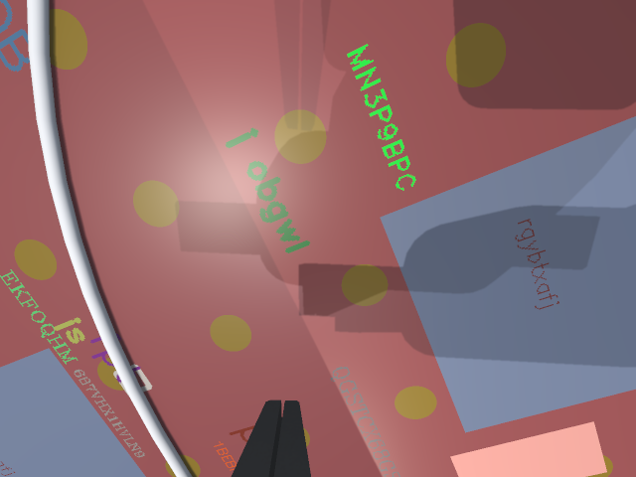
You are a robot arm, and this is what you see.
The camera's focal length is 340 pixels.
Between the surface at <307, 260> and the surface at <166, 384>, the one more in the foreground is the surface at <307, 260>.
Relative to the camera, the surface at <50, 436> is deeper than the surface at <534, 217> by 4.9 centimetres.
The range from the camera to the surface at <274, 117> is 11.1 centimetres.
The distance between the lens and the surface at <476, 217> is 11.6 centimetres.
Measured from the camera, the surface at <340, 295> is 12.8 centimetres away.
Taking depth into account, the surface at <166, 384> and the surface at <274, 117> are 12.2 centimetres apart.
